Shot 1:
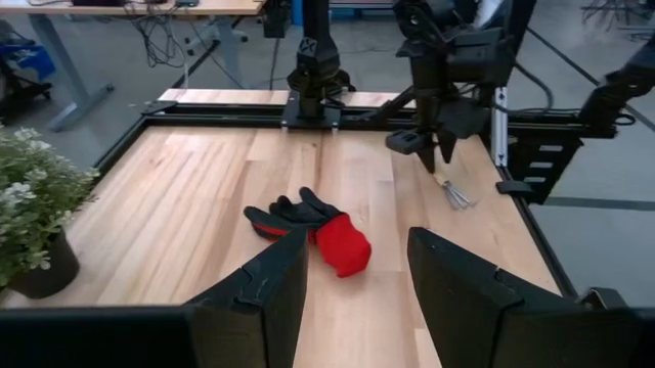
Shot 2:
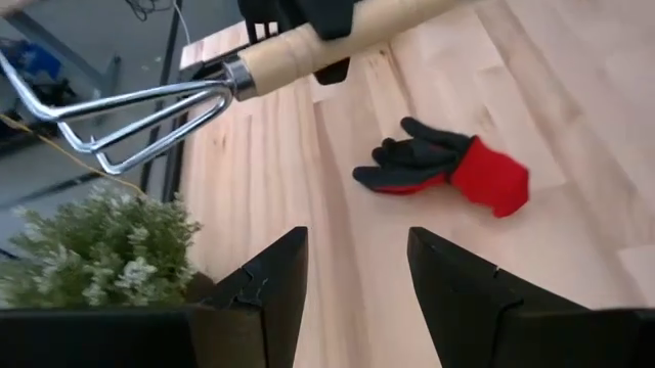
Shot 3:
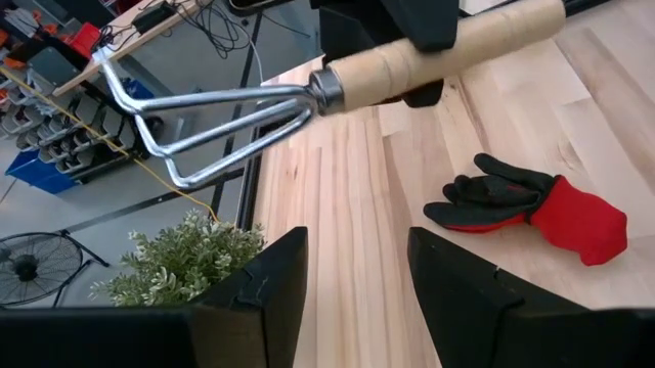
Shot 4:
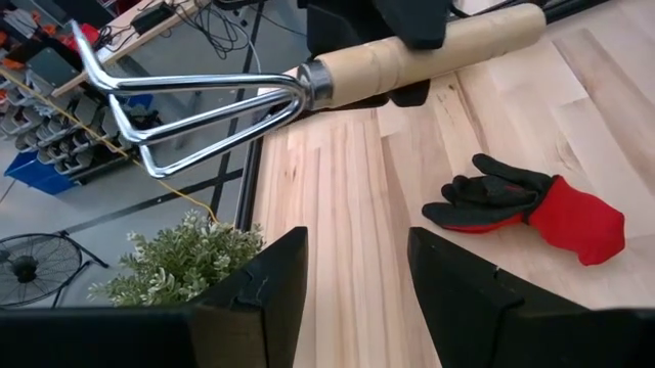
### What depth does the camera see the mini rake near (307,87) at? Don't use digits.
Four inches.

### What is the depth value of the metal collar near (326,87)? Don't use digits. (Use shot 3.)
Four inches.

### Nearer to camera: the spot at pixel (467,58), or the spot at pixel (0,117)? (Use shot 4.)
The spot at pixel (467,58).

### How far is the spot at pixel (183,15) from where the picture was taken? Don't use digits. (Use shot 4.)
Seventy-two inches.

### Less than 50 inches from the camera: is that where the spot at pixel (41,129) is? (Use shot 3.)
No.

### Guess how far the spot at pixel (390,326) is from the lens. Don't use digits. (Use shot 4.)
Fifteen inches.

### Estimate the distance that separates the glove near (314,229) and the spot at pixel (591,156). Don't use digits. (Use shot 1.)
Ninety-four inches.

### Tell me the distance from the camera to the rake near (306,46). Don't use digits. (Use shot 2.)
Five inches.

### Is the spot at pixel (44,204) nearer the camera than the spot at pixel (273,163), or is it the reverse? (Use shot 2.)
The spot at pixel (273,163).

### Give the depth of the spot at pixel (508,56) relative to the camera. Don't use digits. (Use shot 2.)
Eighteen inches.

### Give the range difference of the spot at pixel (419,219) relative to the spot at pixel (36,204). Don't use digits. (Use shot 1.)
Seven inches.

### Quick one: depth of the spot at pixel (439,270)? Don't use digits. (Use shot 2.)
Three inches.

